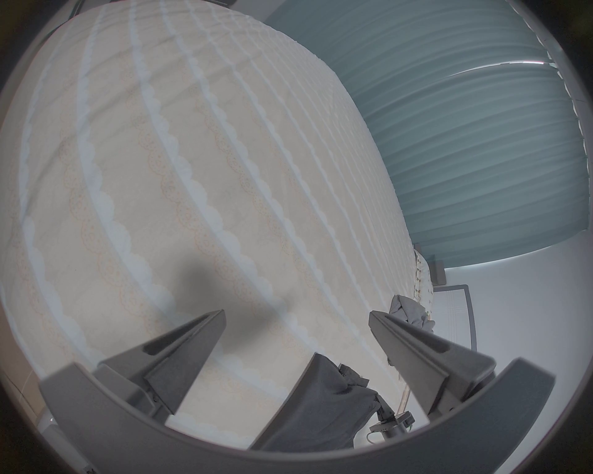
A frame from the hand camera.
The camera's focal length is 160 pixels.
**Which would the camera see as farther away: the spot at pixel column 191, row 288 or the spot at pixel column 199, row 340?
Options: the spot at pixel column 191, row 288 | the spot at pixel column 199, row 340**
the spot at pixel column 191, row 288

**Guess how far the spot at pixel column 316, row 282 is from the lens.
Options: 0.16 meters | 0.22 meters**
0.22 meters

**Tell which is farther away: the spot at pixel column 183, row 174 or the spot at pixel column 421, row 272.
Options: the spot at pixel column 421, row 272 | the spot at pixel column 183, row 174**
the spot at pixel column 421, row 272

